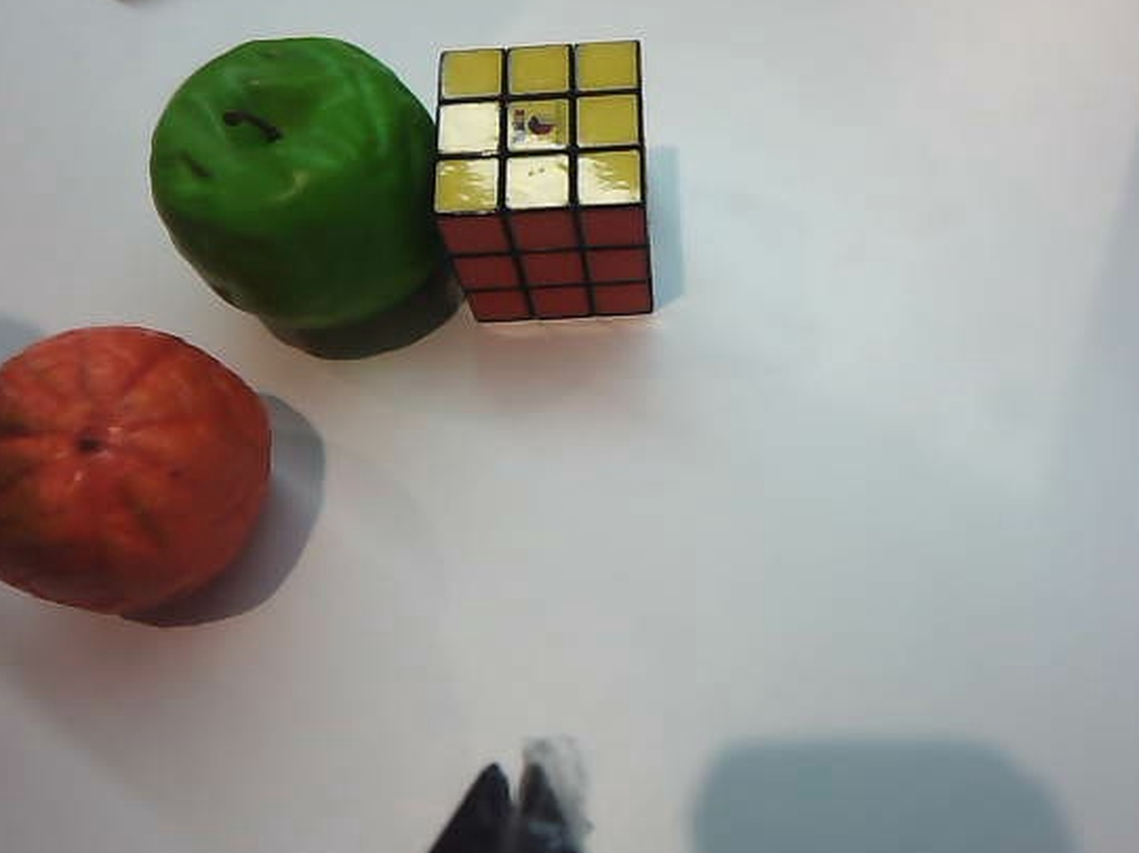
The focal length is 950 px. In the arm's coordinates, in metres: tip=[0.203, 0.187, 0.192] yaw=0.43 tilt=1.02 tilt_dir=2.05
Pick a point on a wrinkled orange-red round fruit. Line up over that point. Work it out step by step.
Wrinkled orange-red round fruit: pixel (112, 449)
Where the gripper would land: (620, 849)
Gap right in the image: about -0.115 m
Gap up in the image: about 0.079 m
Image right, in the arm's axes = (cos(yaw), sin(yaw)) = (cos(0.43), sin(0.43)) = (0.909, 0.417)
Image up, in the arm's axes = (-sin(yaw), cos(yaw)) = (-0.417, 0.909)
Move = gap right * image right + gap up * image up = -0.115 * (0.909, 0.417) + 0.079 * (-0.417, 0.909) = (-0.137, 0.024) m
Target = tip + move = (0.203, 0.187) + (-0.137, 0.024) = (0.066, 0.211) m
Distance to move = sqrt((-0.137)^2 + 0.024^2) = 0.139 m
Lined up before the move (within 0.02 m)? 0.139 >= 0.02, so no
